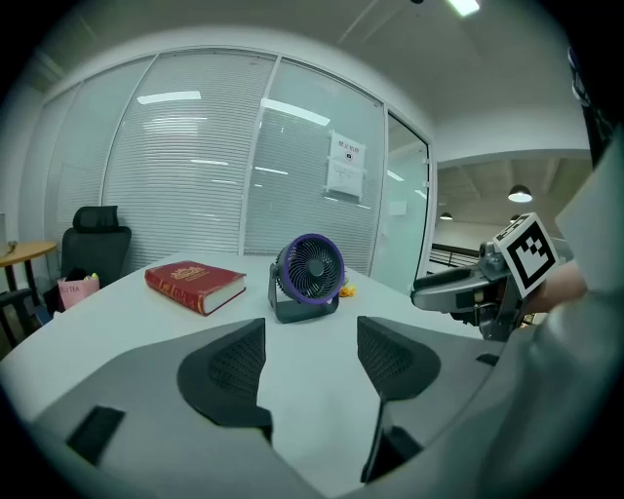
viewer distance to the fan near column 309, row 277: 31 cm
viewer distance to pixel column 356, row 246: 124 cm
viewer distance to pixel column 204, row 307: 26 cm
viewer distance to pixel column 377, row 308: 40 cm
viewer distance to pixel column 366, row 354: 8 cm
viewer distance to pixel column 217, row 216: 79 cm
pixel column 241, row 296 depth from viewpoint: 38 cm
